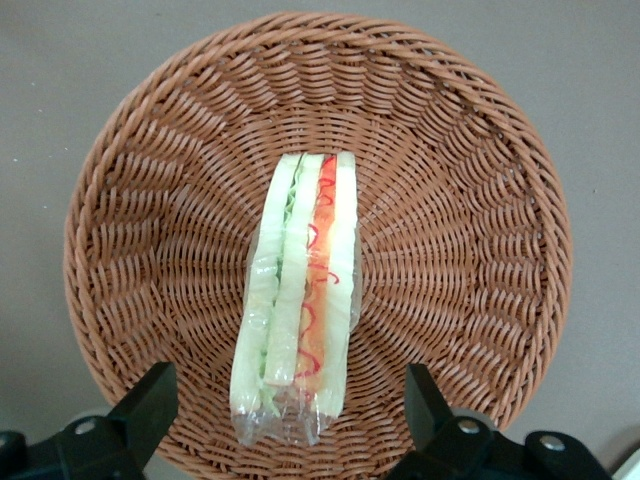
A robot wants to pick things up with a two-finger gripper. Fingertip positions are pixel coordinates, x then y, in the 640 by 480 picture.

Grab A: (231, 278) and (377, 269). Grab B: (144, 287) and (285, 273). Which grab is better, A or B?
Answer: A

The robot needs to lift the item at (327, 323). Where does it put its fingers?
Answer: [[229, 321], [370, 310]]

